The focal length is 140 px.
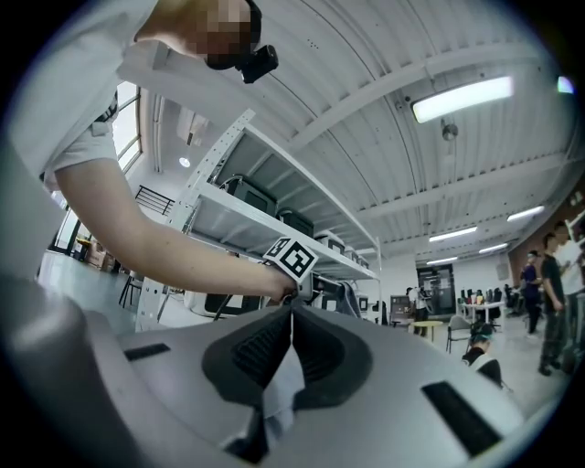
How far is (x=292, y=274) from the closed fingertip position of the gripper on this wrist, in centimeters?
13.8

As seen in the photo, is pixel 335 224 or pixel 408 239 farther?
pixel 408 239

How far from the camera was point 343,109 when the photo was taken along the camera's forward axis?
99.0 cm

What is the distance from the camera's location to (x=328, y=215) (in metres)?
1.187

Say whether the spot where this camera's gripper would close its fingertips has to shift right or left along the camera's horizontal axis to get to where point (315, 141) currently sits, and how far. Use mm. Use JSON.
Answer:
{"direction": "right", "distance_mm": 283}

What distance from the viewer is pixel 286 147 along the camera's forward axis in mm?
1589

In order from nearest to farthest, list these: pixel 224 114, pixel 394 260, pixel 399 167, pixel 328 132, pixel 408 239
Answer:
pixel 224 114 < pixel 328 132 < pixel 399 167 < pixel 408 239 < pixel 394 260

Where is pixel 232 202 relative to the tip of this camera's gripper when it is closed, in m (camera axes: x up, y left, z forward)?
(0.158, 0.199, 0.331)

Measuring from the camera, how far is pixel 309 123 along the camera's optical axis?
4.396ft

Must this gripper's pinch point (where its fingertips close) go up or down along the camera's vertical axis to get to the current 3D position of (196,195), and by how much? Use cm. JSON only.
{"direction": "up", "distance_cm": 16.7}

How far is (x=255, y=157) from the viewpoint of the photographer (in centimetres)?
73.2

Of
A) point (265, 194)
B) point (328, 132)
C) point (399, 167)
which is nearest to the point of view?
point (265, 194)

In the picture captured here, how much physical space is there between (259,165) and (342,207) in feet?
2.231

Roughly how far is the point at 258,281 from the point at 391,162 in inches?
87.41

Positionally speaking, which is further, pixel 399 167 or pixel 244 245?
pixel 399 167

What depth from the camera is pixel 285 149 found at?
1590mm

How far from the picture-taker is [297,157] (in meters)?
1.792

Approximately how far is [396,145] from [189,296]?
7.670 feet

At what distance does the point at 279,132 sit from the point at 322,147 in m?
0.579

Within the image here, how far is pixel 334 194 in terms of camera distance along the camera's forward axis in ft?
7.850

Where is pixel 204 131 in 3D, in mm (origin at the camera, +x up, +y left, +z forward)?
(3246, 2832, 3322)

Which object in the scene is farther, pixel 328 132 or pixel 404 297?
pixel 404 297

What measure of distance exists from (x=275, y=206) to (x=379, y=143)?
165.5cm

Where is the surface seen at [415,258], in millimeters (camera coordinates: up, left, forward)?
(-845, -4172, 3809)

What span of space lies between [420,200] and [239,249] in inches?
110.05

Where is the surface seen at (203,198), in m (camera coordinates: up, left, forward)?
(0.110, 0.286, 0.386)

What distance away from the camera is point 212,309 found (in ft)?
1.474
